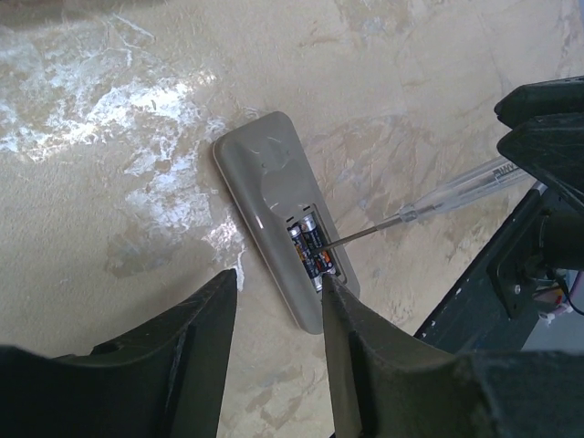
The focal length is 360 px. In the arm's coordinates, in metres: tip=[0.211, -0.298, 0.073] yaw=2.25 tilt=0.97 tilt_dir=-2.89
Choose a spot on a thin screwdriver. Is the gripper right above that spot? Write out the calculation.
Thin screwdriver: pixel (495, 175)
Going straight down, the gripper lands at: (225, 266)
Gap right in the picture ≈ 0.068 m
Gap up in the picture ≈ 0.043 m
Picture right, in the arm's axes = (cos(yaw), sin(yaw)) = (cos(2.25), sin(2.25)) = (-0.628, 0.778)
Picture up, in the arm's axes = (-sin(yaw), cos(yaw)) = (-0.778, -0.628)
Move = gap right × picture right + gap up × picture up = 0.068 × (-0.628, 0.778) + 0.043 × (-0.778, -0.628) = (-0.076, 0.026) m
Goal = tip + move = (0.211, -0.298) + (-0.076, 0.026) = (0.135, -0.272) m
Length of the move = √((-0.076)² + 0.026²) = 0.080 m
Lined up (within 0.02 m)? 0.080 ≥ 0.02, so no
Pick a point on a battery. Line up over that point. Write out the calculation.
Battery: pixel (307, 224)
Going straight down, the gripper lands at: (225, 266)
Gap right in the picture ≈ 0.041 m
Gap up in the picture ≈ 0.024 m
Picture right, in the arm's axes = (cos(yaw), sin(yaw)) = (cos(2.25), sin(2.25)) = (-0.628, 0.778)
Picture up, in the arm's axes = (-sin(yaw), cos(yaw)) = (-0.778, -0.628)
Move = gap right × picture right + gap up × picture up = 0.041 × (-0.628, 0.778) + 0.024 × (-0.778, -0.628) = (-0.044, 0.017) m
Goal = tip + move = (0.211, -0.298) + (-0.044, 0.017) = (0.167, -0.281) m
Length of the move = √((-0.044)² + 0.017²) = 0.047 m
Already lined up (within 0.02 m)? 0.047 ≥ 0.02, so no
